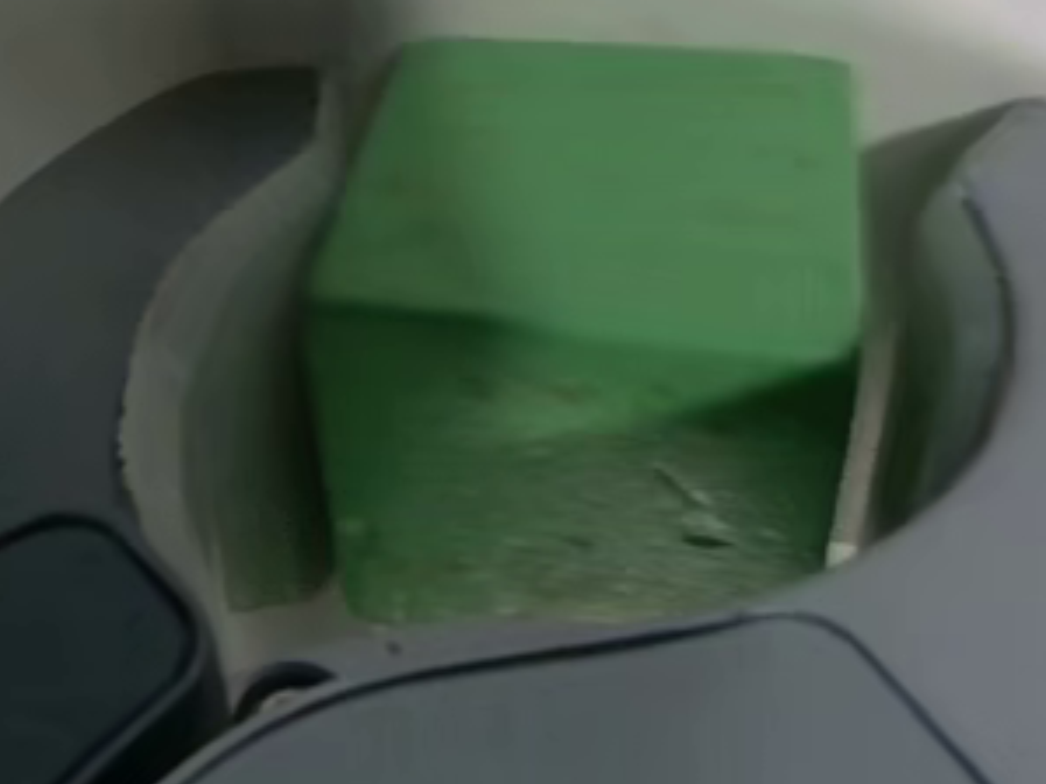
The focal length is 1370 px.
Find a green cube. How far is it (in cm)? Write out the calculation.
Position in the image: (582, 281)
Opposite edges: (306, 332), (858, 332)
Size in the image = 858 - 306 = 552 px
Real size ≈ 4.1 cm
Distance = focal length * real size / size in the image = 1370 * 4.1 / 552 = 10.2 cm
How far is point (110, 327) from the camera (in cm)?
8.7
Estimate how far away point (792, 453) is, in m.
0.102
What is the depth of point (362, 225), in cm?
11.0
